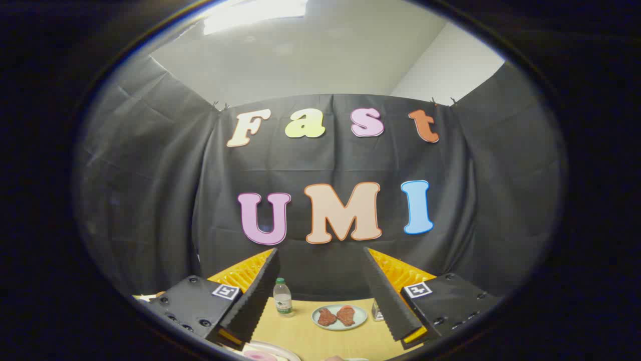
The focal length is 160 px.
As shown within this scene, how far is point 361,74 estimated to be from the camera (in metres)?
1.538

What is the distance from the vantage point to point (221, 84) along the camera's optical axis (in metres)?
1.369

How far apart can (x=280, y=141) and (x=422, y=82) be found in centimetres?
159.8

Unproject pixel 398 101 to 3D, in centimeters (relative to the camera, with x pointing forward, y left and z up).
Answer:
(85.3, -48.2, 64.1)

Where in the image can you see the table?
[310, 338]

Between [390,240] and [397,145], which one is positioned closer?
[390,240]

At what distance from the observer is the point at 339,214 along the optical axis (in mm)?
704

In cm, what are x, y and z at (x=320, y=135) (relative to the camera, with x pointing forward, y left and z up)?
(81.2, 2.5, 30.3)

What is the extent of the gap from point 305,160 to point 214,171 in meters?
0.574

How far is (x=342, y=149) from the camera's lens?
2.560 feet

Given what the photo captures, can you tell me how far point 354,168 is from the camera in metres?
0.751

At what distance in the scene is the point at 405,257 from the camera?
63.4cm

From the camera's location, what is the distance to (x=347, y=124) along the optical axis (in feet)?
2.674

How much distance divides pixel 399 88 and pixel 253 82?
6.108 feet

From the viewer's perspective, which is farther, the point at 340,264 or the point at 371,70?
the point at 371,70

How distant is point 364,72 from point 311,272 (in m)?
2.303

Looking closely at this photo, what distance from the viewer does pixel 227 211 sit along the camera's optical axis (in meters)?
0.753

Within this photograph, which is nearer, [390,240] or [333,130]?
[390,240]
